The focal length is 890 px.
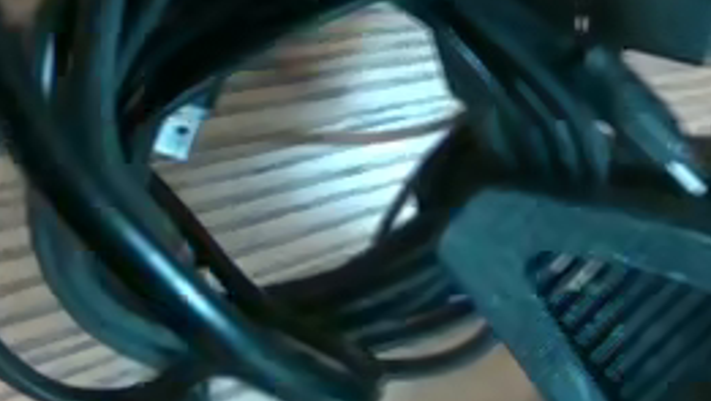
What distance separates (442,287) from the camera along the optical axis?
0.480 feet

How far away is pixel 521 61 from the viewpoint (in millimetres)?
120

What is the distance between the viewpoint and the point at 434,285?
146 mm

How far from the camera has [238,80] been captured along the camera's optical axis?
20.5cm

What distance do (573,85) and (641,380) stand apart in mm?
56

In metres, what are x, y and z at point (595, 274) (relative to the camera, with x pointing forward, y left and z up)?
(0.139, -0.038, -0.012)

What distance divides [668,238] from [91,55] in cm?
8.5

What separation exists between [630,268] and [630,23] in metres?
0.042

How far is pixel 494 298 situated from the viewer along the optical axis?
14.0 cm

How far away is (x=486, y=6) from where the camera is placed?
0.115 metres

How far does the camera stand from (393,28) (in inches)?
8.93

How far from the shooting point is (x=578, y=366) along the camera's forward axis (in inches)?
5.71

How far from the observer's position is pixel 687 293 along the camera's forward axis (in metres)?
0.138

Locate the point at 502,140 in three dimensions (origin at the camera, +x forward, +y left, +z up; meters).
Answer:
(0.131, -0.022, 0.009)

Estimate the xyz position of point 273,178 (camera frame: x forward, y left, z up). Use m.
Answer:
(0.230, 0.020, 0.006)

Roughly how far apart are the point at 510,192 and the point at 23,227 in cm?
11.1
